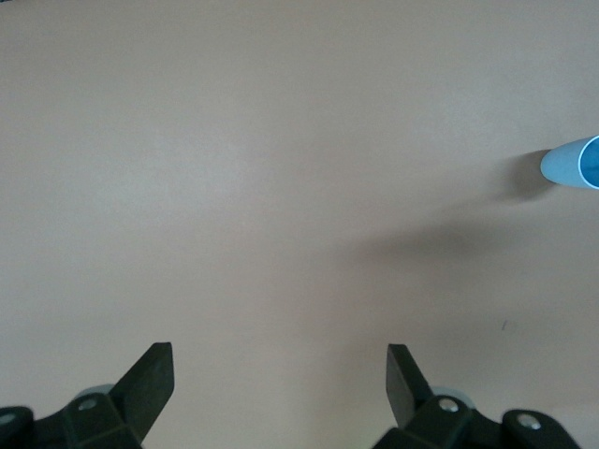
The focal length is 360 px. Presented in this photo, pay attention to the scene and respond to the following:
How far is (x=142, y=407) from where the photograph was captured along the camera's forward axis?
124 millimetres

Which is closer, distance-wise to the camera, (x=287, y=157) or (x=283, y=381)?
(x=287, y=157)

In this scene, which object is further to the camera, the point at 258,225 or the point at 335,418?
the point at 335,418

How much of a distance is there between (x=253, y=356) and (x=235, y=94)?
17.97 inches

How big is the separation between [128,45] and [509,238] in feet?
2.34

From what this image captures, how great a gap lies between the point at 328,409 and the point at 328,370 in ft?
0.25

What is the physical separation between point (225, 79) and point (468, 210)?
1.512ft

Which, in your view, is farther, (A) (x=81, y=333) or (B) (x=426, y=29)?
(A) (x=81, y=333)

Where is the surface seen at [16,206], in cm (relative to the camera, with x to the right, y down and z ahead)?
(-49.5, -3.9, 62.2)

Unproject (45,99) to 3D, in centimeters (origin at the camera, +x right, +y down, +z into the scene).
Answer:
(-42.8, -21.5, 59.8)

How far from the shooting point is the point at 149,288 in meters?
0.64

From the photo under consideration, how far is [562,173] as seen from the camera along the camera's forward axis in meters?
0.54

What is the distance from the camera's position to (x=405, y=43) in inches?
22.82

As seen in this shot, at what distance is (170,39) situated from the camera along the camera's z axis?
1.915 feet

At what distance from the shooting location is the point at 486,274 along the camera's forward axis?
627 mm

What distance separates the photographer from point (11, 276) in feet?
2.09

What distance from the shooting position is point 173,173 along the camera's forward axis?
611mm

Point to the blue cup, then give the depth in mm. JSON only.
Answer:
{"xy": [574, 166], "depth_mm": 507}
